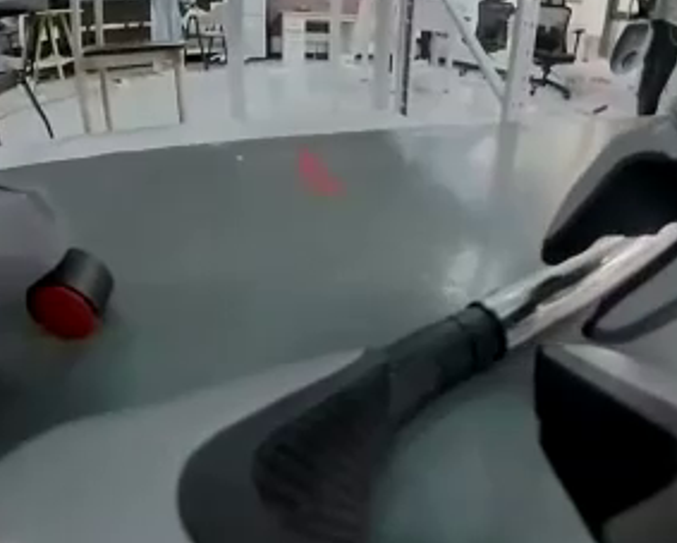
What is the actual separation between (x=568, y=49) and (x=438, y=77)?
1606 mm

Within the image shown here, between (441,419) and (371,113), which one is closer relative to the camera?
(441,419)

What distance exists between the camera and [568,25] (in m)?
2.662

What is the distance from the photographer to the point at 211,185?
15.91 inches

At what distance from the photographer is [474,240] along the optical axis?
30.2 cm

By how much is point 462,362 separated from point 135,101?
4.237 ft

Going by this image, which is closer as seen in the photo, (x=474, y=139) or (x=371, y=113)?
(x=474, y=139)

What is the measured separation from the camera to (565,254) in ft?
0.618

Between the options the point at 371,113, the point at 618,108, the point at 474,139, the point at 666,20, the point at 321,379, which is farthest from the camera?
the point at 618,108

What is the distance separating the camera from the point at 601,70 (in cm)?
274.6

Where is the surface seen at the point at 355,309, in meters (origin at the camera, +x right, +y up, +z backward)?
(0.011, -0.025, -0.247)

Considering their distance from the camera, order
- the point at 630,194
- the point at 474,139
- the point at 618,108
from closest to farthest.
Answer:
the point at 630,194, the point at 474,139, the point at 618,108

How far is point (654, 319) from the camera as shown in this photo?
0.423 feet

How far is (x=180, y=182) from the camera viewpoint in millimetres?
408

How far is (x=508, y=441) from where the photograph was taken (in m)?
0.164

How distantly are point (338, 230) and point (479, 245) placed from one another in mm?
125

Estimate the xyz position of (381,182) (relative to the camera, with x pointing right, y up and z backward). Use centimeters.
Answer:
(4.6, 10.0, -40.3)

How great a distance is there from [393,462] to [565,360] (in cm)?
11.2

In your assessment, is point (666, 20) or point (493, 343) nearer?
point (493, 343)

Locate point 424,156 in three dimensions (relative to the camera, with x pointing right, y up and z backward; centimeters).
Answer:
(11.5, 15.8, -47.3)

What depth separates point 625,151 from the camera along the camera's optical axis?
0.496 ft

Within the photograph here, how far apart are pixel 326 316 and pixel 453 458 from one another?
0.115 metres

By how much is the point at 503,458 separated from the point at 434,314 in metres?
0.102
